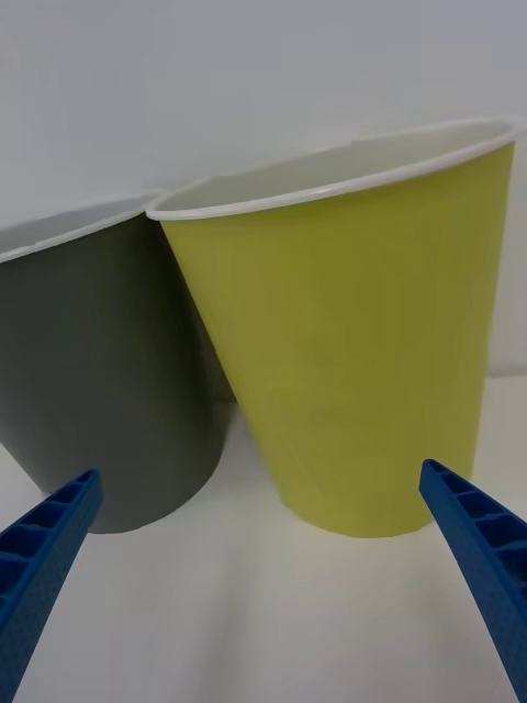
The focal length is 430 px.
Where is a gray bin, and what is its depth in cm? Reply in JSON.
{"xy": [98, 374], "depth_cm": 27.5}
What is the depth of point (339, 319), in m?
0.197
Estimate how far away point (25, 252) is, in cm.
22.1
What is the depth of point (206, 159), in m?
0.364
